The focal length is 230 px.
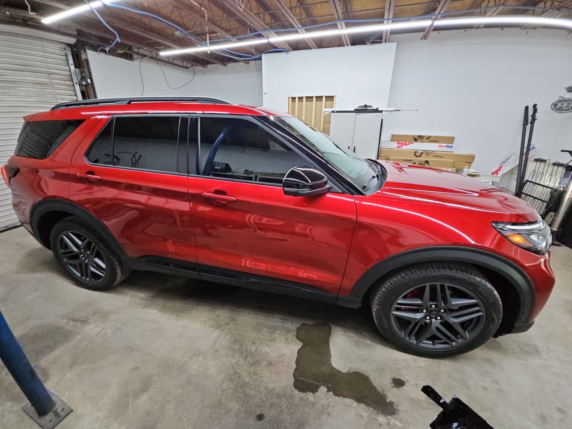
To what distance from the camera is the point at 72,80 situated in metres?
4.20

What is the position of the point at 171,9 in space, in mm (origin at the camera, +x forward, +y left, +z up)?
(3918, 1991, 3561)

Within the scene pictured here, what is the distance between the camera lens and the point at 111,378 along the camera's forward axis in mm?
1362

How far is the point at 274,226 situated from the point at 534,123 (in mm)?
6548

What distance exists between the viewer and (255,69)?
6578 mm

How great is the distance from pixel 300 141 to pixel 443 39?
5560 mm

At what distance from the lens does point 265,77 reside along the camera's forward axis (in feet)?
18.8

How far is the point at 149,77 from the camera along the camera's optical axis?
20.1ft

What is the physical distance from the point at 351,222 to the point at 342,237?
11 centimetres

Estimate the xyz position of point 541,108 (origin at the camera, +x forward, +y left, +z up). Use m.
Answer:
(4.66, -5.26, 2.18)

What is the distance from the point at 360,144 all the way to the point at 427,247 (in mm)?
3960

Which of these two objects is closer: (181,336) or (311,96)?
(181,336)

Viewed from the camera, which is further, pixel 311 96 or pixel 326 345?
pixel 311 96

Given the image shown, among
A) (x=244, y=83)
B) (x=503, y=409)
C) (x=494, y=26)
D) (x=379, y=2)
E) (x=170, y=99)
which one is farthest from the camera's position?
(x=244, y=83)

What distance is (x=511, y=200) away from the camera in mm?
1445

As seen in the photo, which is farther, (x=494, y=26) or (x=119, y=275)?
(x=494, y=26)

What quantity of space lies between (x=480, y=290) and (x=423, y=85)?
5.36m

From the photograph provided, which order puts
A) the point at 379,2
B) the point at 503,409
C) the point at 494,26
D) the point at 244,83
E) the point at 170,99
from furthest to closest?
the point at 244,83, the point at 494,26, the point at 379,2, the point at 170,99, the point at 503,409

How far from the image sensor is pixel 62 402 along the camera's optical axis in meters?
1.22

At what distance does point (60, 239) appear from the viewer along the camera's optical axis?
6.59 feet

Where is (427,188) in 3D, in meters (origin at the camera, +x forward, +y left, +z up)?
(1.44, -0.90, 0.17)

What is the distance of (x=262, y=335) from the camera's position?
1.68 m

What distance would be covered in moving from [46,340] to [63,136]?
5.05 ft
